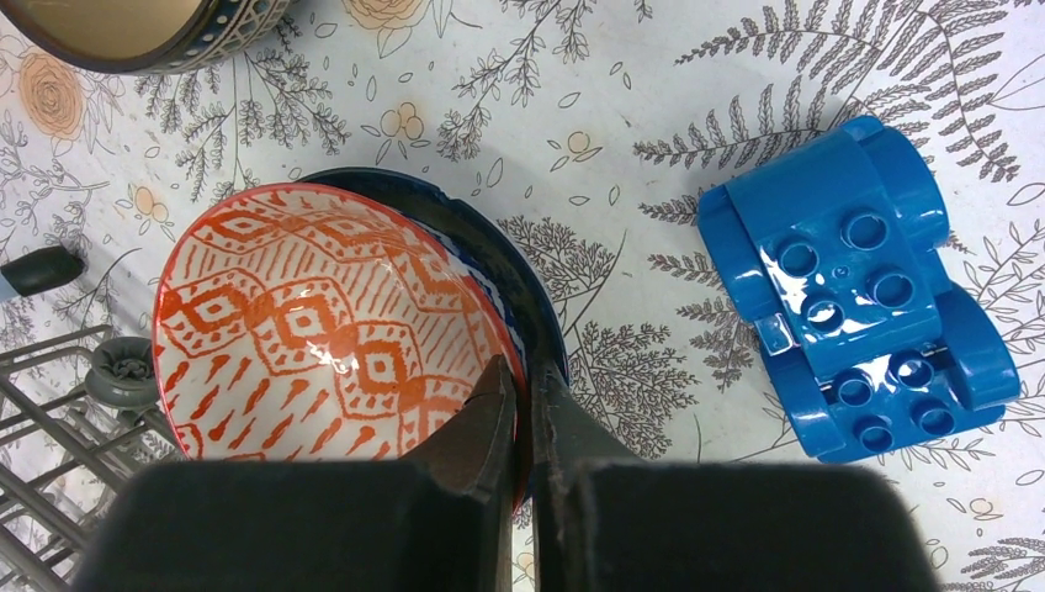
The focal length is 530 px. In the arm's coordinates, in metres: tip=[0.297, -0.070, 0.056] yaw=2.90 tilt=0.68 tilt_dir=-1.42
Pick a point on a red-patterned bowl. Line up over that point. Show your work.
Red-patterned bowl: pixel (308, 321)
Spot straight below the gripper: (569, 316)
Offset right in the image ≈ -0.081 m
Offset up in the image ≈ 0.004 m
Image right, in the arm's axes = (cos(yaw), sin(yaw)) = (cos(2.90), sin(2.90)) = (-0.971, 0.239)
Image up, in the arm's axes = (-sin(yaw), cos(yaw)) = (-0.239, -0.971)
Move = offset right × image right + offset up × image up = -0.081 × (-0.971, 0.239) + 0.004 × (-0.239, -0.971) = (0.078, -0.023) m
Goal = tip + move = (0.297, -0.070) + (0.078, -0.023) = (0.375, -0.093) m
Distance to move = √(0.078² + (-0.023)²) = 0.081 m
Lined up to begin with (within 0.02 m)? 0.081 ≥ 0.02, so no
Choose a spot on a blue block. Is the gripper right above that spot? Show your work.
Blue block: pixel (850, 296)
Spot straight below the gripper: (569, 316)
Offset right in the image ≈ 0.082 m
Offset up in the image ≈ 0.022 m
Image right, in the arm's axes = (cos(yaw), sin(yaw)) = (cos(2.90), sin(2.90)) = (-0.971, 0.239)
Image up, in the arm's axes = (-sin(yaw), cos(yaw)) = (-0.239, -0.971)
Move = offset right × image right + offset up × image up = 0.082 × (-0.971, 0.239) + 0.022 × (-0.239, -0.971) = (-0.085, -0.002) m
Goal = tip + move = (0.297, -0.070) + (-0.085, -0.002) = (0.212, -0.072) m
Distance to move = √((-0.085)² + (-0.002)²) = 0.085 m
Lined up (within 0.02 m)? 0.085 ≥ 0.02, so no
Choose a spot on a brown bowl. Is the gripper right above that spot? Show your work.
Brown bowl: pixel (136, 32)
Spot straight below the gripper: (569, 316)
Offset right in the image ≈ -0.116 m
Offset up in the image ≈ 0.094 m
Image right, in the arm's axes = (cos(yaw), sin(yaw)) = (cos(2.90), sin(2.90)) = (-0.971, 0.239)
Image up, in the arm's axes = (-sin(yaw), cos(yaw)) = (-0.239, -0.971)
Move = offset right × image right + offset up × image up = -0.116 × (-0.971, 0.239) + 0.094 × (-0.239, -0.971) = (0.090, -0.119) m
Goal = tip + move = (0.297, -0.070) + (0.090, -0.119) = (0.387, -0.189) m
Distance to move = √(0.090² + (-0.119)²) = 0.149 m
Lined up (within 0.02 m)? 0.149 ≥ 0.02, so no
